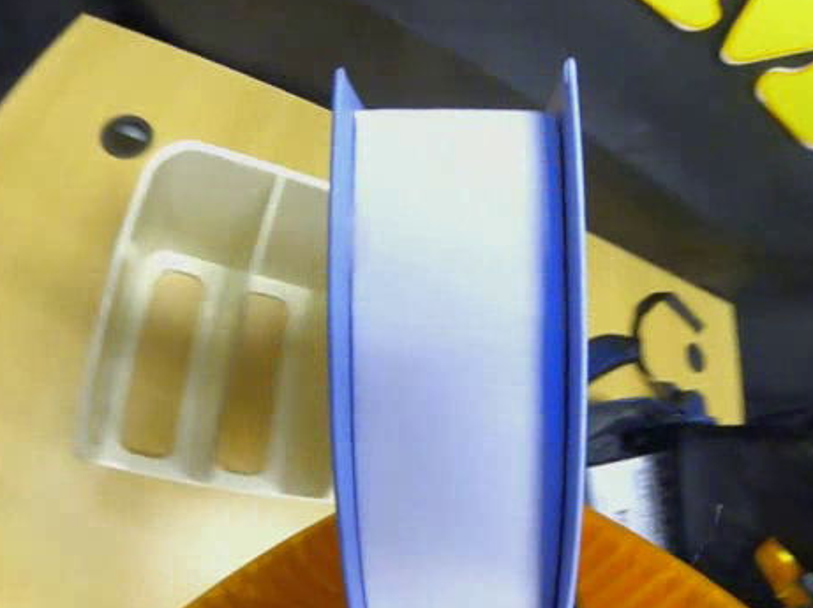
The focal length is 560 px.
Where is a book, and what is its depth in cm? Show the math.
Position in the image: (457, 418)
Edge pixels: (332, 433), (584, 430)
Apparent size = sqrt((584 - 332)**2 + (433 - 430)**2) = 252 px
Real size ~ 4.3 cm
Depth = focal length * real size / apparent size = 560 * 4.3 / 252 = 9.6 cm
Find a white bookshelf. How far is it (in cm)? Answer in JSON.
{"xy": [210, 332], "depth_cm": 45.1}
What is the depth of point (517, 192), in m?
0.096
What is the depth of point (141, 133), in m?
0.483
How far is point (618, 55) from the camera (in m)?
0.486
